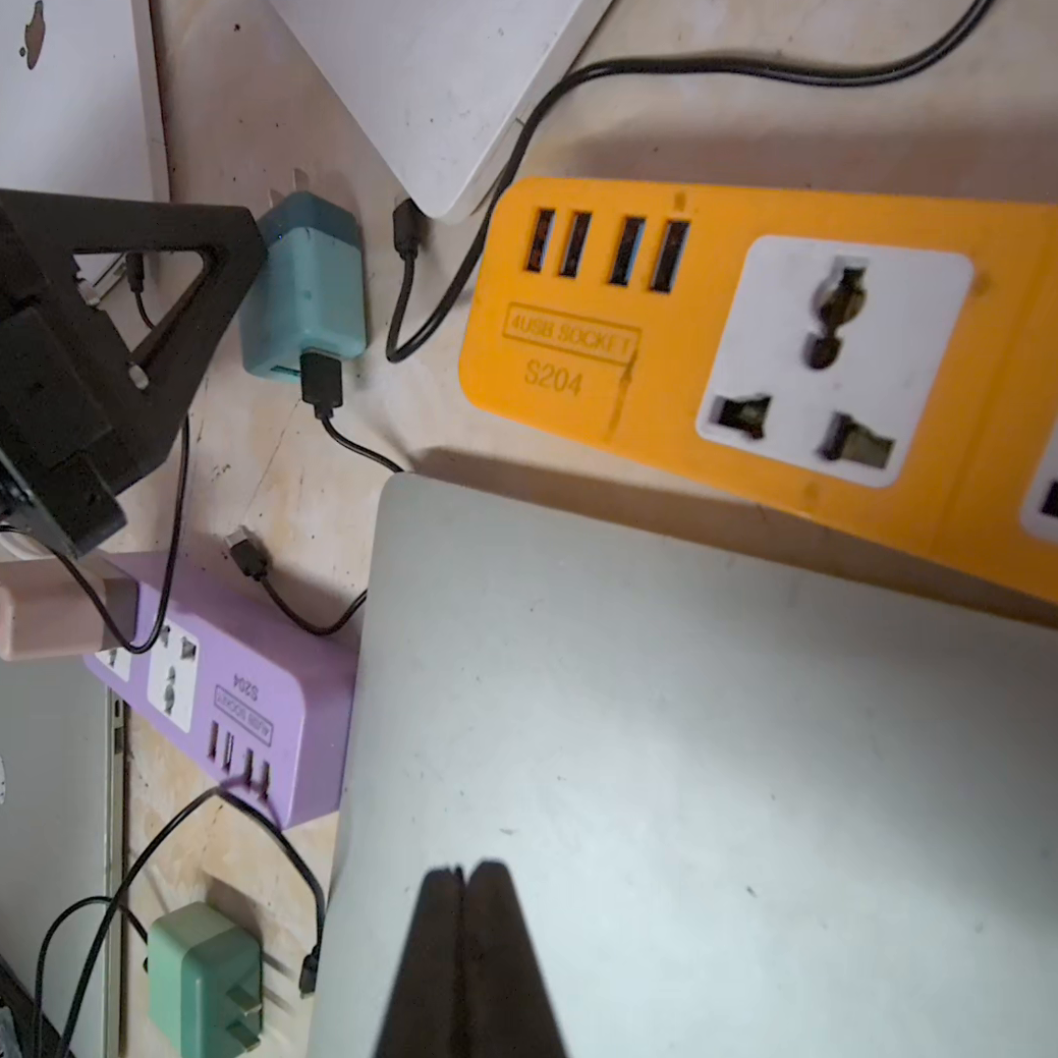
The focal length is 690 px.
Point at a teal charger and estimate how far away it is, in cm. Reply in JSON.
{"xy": [307, 275], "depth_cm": 21.3}
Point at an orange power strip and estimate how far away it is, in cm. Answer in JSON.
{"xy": [744, 285], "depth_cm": 12.5}
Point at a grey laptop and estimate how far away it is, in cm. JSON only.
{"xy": [851, 835], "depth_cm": 12.8}
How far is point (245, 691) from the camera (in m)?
0.226
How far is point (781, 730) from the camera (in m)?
0.136
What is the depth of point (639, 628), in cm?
15.6
